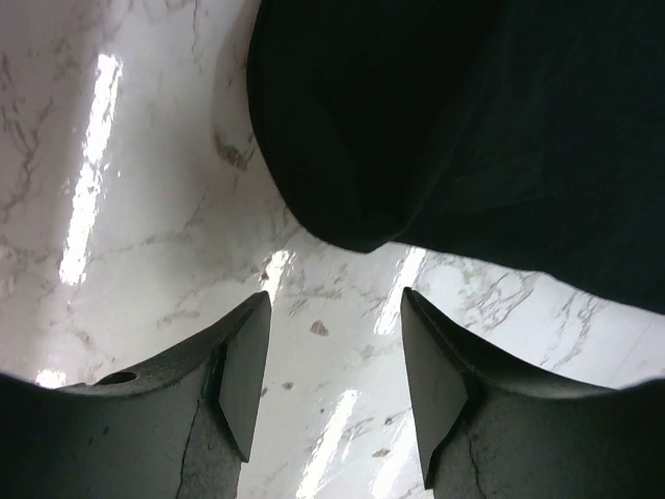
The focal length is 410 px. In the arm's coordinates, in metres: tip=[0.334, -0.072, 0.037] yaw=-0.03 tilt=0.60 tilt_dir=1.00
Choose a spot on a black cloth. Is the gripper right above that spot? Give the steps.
Black cloth: at (490, 130)
Spot straight below the gripper: (313, 273)
Gap right in the image ≈ 0.077 m
Gap up in the image ≈ 0.056 m
Image right, in the arm's axes = (cos(yaw), sin(yaw)) = (cos(-0.03), sin(-0.03)) = (1.000, -0.030)
Image up, in the arm's axes = (-sin(yaw), cos(yaw)) = (0.030, 1.000)
Move = gap right * image right + gap up * image up = 0.077 * (1.000, -0.030) + 0.056 * (0.030, 1.000) = (0.079, 0.054) m
Target = tip + move = (0.334, -0.072) + (0.079, 0.054) = (0.413, -0.018) m
Distance to move = sqrt(0.079^2 + 0.054^2) = 0.096 m
Lined up (within 0.02 m)? 0.096 >= 0.02, so no
